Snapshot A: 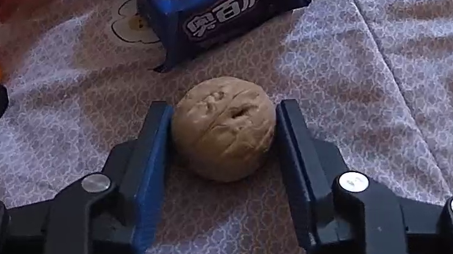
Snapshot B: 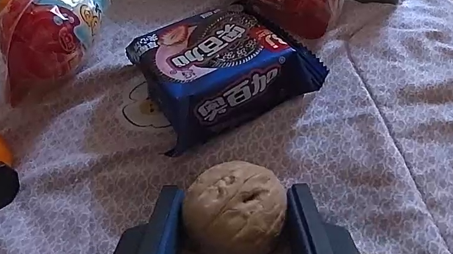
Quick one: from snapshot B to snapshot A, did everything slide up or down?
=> up
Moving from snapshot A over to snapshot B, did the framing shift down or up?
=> up
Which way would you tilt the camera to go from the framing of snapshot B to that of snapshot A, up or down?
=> down
